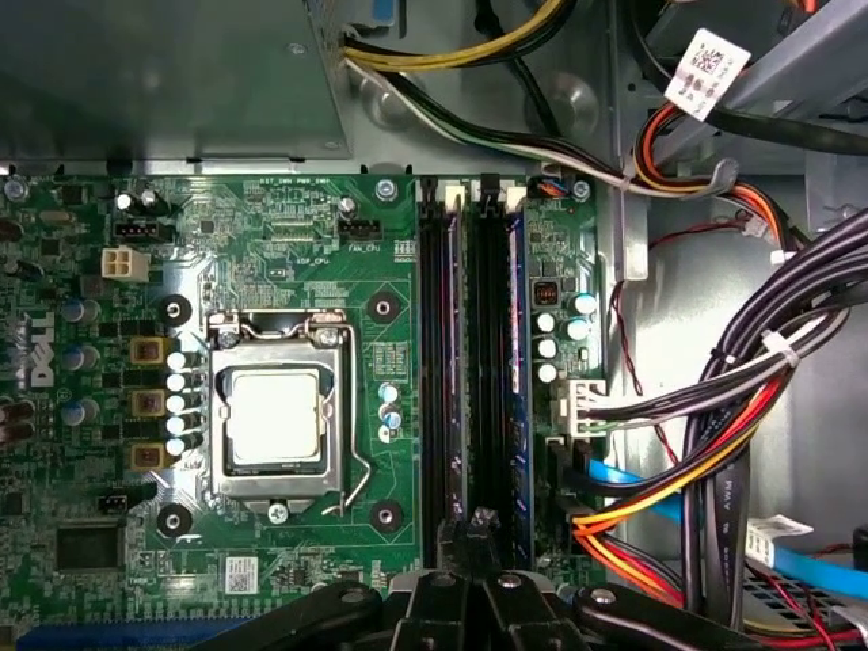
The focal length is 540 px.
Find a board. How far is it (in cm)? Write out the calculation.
Pixel: (254, 243)
Edges: (206, 177), (210, 615)
Size in the image = sqrt((210 - 206)^2 + (615 - 177)^2) = 438 px
Actual size ≈ 15.7 cm
Depth = focal length * actual size / size in the image = 540 * 15.7 / 438 = 19.4 cm
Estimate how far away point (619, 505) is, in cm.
15.8
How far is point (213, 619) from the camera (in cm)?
18.8
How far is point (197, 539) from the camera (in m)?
0.189
